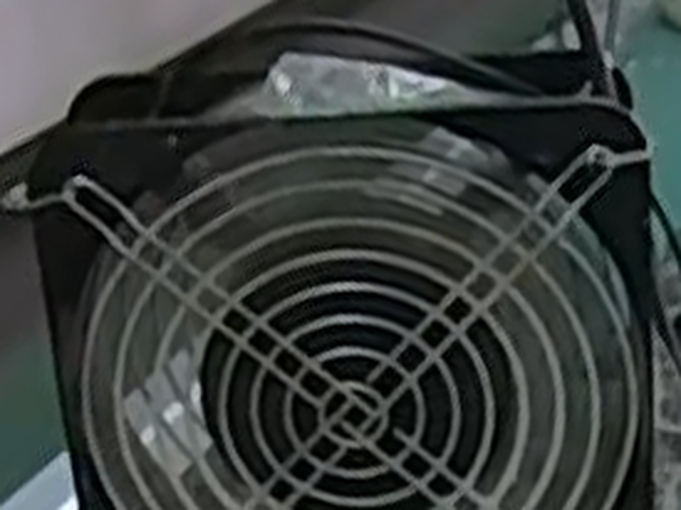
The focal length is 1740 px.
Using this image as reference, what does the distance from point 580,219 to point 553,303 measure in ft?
0.070

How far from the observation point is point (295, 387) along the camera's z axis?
1.423ft

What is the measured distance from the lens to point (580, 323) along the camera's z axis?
428mm

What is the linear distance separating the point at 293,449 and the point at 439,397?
0.131 ft

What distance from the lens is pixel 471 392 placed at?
1.421 feet

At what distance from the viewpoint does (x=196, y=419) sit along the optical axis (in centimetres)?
44.2

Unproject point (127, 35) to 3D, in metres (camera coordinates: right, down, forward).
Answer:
(-0.114, -0.118, 0.946)

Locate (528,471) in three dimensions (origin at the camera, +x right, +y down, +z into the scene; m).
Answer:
(0.048, 0.055, 0.442)

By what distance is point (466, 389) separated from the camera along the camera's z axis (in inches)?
17.04

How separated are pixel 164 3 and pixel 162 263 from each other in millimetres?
585

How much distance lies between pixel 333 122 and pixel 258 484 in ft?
0.319

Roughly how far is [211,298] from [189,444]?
4.2cm

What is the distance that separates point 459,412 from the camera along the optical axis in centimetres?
43.5

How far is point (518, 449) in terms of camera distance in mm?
439

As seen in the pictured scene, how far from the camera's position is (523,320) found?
1.396 ft

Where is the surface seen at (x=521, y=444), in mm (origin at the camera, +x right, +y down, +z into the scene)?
(46, 48, 438)

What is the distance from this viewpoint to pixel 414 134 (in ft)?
1.366

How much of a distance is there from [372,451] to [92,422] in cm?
7.3
